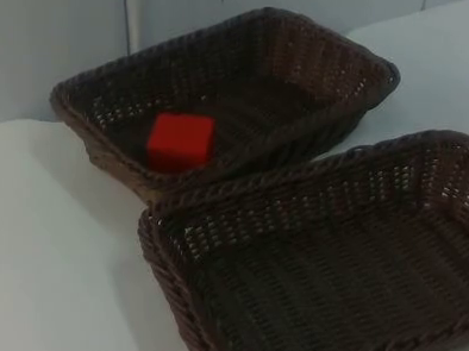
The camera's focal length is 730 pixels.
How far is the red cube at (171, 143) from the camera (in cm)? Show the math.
Actual size ~ 5.3 cm
Endpoints: (148, 142), (212, 146)
Size in the image = sqrt((212 - 148)**2 + (146 - 142)**2) = 64 px
Distance from the camera = focal length * actual size / size in the image = 730 * 5.3 / 64 = 60.5 cm
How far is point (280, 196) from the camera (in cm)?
57.6
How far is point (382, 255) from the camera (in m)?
0.575
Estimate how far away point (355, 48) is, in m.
0.716
